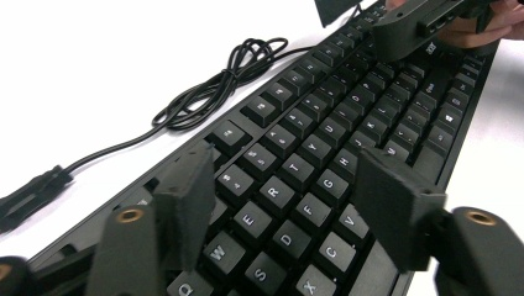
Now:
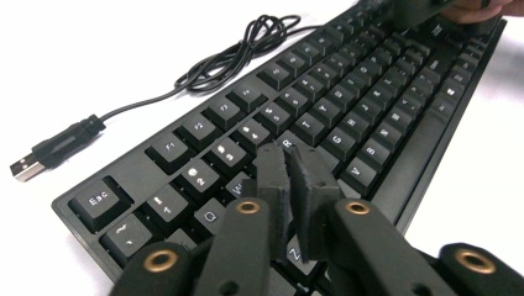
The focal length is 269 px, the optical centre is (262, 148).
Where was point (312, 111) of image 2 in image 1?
[300, 151]
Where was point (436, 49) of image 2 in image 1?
[431, 70]
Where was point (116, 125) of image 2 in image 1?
[86, 175]
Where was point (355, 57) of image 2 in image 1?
[346, 84]
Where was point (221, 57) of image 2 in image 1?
[204, 88]
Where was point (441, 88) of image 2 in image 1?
[439, 114]
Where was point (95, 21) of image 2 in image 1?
[69, 52]
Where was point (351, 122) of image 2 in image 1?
[343, 161]
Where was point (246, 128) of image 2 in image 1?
[227, 177]
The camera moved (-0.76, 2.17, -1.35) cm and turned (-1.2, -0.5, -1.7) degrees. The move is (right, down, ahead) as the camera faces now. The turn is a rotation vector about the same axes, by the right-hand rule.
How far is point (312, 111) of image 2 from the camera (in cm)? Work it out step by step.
In image 1: (300, 151)
Lens distortion: small
Corrected for the turn = (300, 151) rotated by (1.2, 0.5, 1.7) degrees = (302, 147)
Disparity in y = 147 - 111 = 36 px
Pixels from centre = 147 - 148 = -1 px
Depth = (focal length × move down - pixels from centre × move ahead) / disparity = (269 × 2.17 - (-1) × (-1.35)) / 36 = (583.73 - 1.35) / 36 = 582.38 / 36 = 16.2 cm
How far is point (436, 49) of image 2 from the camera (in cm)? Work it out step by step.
In image 1: (431, 70)
Lens distortion: small
Corrected for the turn = (431, 70) rotated by (1.2, 0.5, 1.7) degrees = (438, 69)
Disparity in y = 69 - 49 = 20 px
Pixels from centre = 69 - 148 = -79 px
Depth = (focal length × move down - pixels from centre × move ahead) / disparity = (269 × 2.17 - (-79) × (-1.35)) / 20 = (583.73 - 106.65) / 20 = 477.08 / 20 = 23.9 cm
